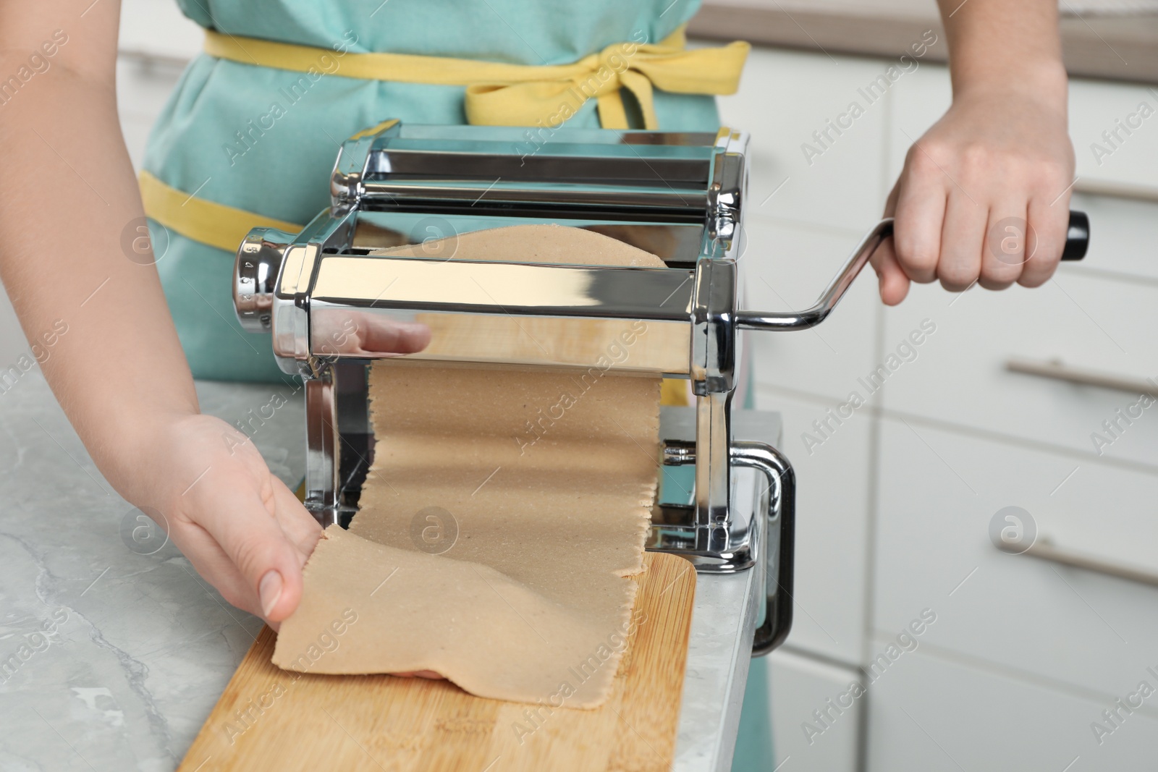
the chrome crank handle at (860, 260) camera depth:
73.0 cm
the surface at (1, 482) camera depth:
81.0 cm
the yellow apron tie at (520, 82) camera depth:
89.2 cm
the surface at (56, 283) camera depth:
74.6 cm
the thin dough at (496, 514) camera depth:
72.5 cm
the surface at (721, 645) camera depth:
67.9 cm
